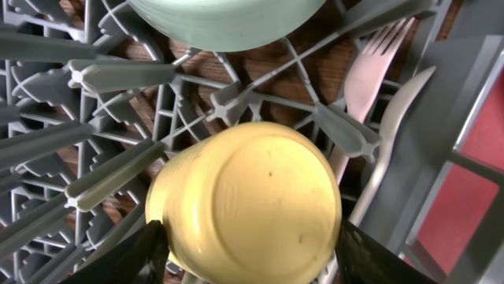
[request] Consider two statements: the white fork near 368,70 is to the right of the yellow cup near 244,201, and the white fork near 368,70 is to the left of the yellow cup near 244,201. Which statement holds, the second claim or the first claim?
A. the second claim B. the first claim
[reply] B.
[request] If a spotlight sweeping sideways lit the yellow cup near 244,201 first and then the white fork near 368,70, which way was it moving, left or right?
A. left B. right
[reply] B.
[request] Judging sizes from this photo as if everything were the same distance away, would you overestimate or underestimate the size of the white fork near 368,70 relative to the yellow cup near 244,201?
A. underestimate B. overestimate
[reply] A.
